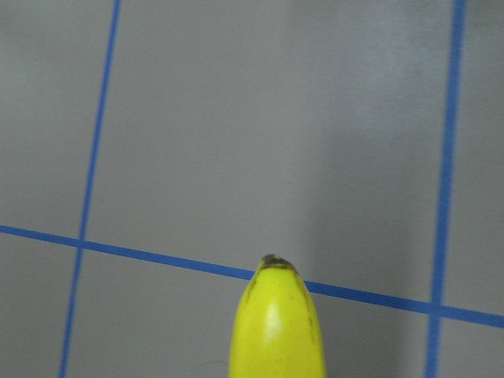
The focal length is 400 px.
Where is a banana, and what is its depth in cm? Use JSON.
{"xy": [278, 376], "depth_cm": 13.7}
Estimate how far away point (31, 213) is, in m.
0.54
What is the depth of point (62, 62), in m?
0.55
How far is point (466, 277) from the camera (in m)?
0.35
